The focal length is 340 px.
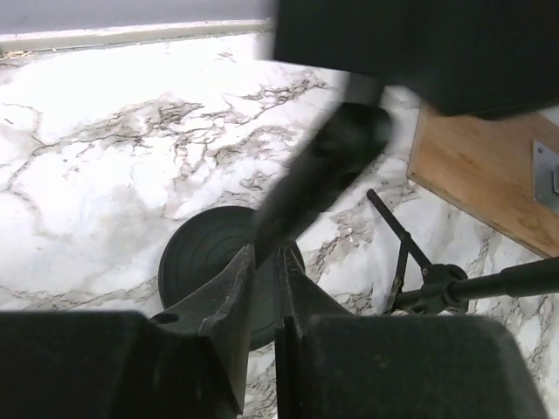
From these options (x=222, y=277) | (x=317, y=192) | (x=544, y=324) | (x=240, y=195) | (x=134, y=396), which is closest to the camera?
(x=134, y=396)

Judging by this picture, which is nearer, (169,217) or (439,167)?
(169,217)

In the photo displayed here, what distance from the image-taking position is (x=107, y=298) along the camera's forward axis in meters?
0.231

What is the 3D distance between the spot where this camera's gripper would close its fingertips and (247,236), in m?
0.117

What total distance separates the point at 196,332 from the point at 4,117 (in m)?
0.276

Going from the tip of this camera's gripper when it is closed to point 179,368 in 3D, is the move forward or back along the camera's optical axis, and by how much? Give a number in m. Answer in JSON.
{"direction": "back", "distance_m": 0.100}

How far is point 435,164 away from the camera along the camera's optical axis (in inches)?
14.84

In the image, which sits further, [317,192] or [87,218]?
[87,218]

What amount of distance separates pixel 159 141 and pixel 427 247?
0.276 m

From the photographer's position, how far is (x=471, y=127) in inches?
16.60

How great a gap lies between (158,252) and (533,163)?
1.540 ft

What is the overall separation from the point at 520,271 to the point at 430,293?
6.7 cm

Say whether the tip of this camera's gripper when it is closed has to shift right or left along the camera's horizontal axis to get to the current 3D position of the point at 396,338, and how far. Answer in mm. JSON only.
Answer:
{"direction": "right", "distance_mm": 17}

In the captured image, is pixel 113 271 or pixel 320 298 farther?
pixel 113 271

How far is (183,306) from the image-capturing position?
0.275 ft

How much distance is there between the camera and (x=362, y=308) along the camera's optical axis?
0.299m

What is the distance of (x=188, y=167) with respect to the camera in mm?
283

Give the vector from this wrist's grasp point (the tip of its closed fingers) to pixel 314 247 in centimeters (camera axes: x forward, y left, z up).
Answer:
(15.3, -3.5, -1.1)

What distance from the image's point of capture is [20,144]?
0.242 meters

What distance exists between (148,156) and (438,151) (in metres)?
0.306

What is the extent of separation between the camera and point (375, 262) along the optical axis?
320mm

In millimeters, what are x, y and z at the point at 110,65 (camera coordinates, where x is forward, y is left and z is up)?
(288, 145, 125)

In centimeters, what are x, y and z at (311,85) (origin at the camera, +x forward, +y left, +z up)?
(36.4, -3.1, 13.7)

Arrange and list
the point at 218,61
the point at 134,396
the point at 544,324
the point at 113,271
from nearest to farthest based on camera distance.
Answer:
the point at 134,396 → the point at 113,271 → the point at 218,61 → the point at 544,324

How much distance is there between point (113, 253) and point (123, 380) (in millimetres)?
233

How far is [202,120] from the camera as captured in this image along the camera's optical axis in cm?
30.2

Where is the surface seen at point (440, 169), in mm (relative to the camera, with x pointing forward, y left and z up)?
(377, -176, 49)
